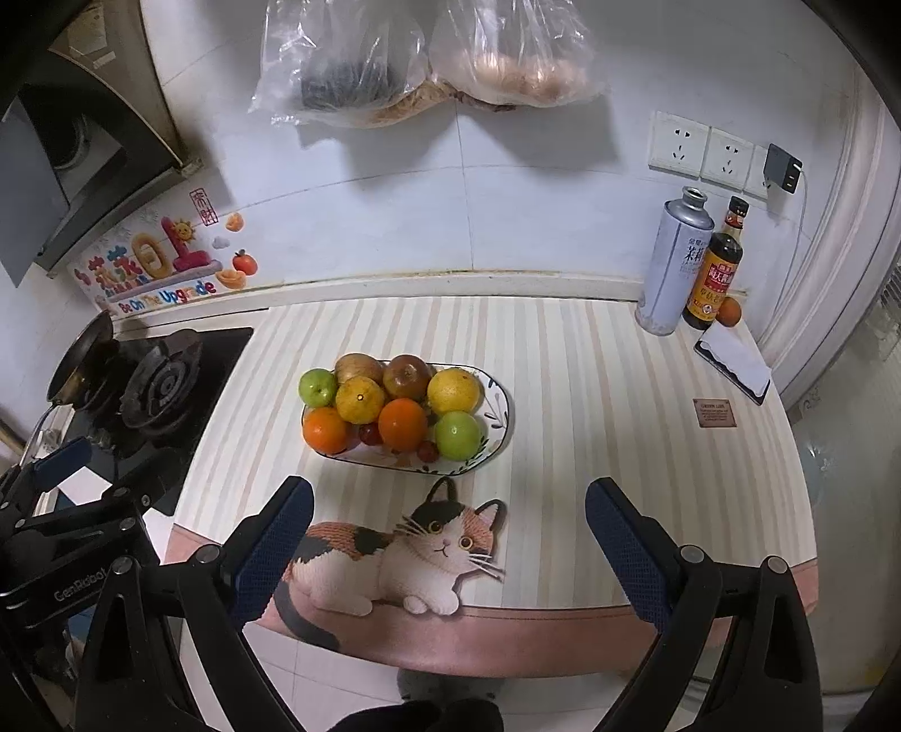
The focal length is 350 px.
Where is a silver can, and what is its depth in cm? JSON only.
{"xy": [683, 237], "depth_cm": 35.4}
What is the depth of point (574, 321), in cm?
53.3
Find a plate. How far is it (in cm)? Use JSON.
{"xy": [493, 413], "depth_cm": 43.5}
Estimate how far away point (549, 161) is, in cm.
38.8
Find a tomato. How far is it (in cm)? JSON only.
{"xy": [242, 260], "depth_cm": 57.1}
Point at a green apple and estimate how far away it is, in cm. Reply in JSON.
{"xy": [317, 387], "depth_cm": 42.2}
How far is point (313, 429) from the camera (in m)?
0.40
